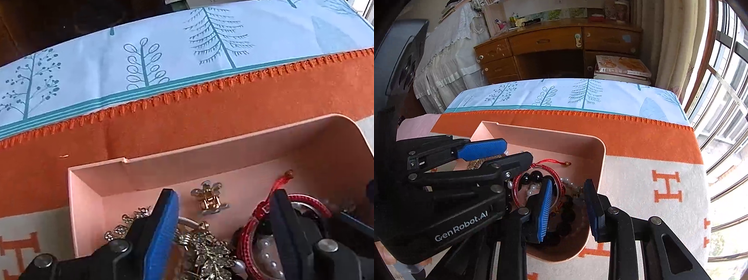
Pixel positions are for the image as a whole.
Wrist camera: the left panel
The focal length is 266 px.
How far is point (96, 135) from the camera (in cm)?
19.6
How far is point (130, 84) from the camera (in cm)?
22.8
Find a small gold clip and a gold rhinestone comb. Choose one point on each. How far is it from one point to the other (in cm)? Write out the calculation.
Small gold clip: pixel (208, 197), depth: about 16.9 cm
Gold rhinestone comb: pixel (198, 275), depth: about 11.9 cm
Offset in the image plane: about 2.9 cm
Depth offset = 16.9 - 11.9 = 5.0 cm
Total distance = sqrt(offset in the image plane^2 + depth offset^2) = sqrt(2.9^2 + 5.0^2) = 5.8 cm
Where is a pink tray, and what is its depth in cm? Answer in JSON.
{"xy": [223, 150], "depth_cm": 15.5}
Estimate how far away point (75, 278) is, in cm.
6.3
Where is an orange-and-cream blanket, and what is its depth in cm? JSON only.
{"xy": [266, 99], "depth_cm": 22.4}
